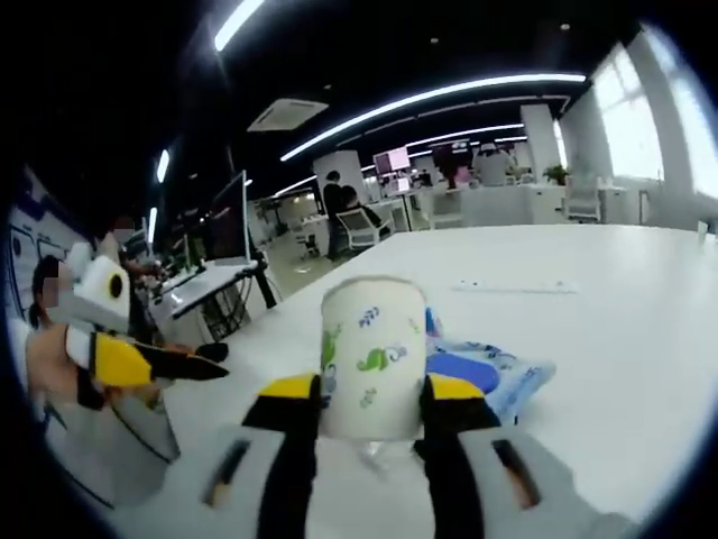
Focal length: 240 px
Input: At which pixel can you see the white paper cup, and how far away, in m? If something is missing from the image, reply "NOT_FOUND".
Output: (370, 357), 0.097 m
Input: Is the surface at (331, 376) farther from the camera than the surface at (419, 274), or is it the other way around?
Output: Of the surface at (331, 376) and the surface at (419, 274), the one sitting further away is the surface at (419, 274).
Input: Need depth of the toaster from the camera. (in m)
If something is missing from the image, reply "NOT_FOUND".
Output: NOT_FOUND
